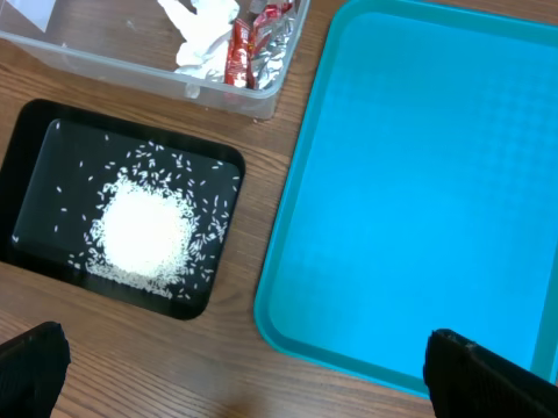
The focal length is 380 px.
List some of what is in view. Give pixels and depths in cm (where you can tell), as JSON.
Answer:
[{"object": "napkin", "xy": [201, 29], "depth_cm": 40.5}, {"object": "black tray", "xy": [15, 197], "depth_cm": 41.9}, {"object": "clear tub", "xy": [85, 52]}]

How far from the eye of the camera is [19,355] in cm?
7.1

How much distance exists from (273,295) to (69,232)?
9.83 inches

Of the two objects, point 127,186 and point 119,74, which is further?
point 127,186

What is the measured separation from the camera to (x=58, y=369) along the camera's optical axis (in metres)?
0.09

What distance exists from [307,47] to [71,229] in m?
0.35

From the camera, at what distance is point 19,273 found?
1.374 ft

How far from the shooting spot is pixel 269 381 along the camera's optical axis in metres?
0.41

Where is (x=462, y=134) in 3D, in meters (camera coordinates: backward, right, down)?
(-0.430, 0.200, -0.082)

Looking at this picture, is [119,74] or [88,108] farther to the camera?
[88,108]

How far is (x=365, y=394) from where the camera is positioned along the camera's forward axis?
1.322 feet

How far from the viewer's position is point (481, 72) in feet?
1.43

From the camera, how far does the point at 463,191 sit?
0.42 meters

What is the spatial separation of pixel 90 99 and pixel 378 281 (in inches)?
15.69

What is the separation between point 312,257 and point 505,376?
0.35 metres

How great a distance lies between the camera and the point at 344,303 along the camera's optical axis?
41.3cm

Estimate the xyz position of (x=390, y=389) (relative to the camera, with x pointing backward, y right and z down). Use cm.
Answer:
(-40.3, 11.5, 18.9)
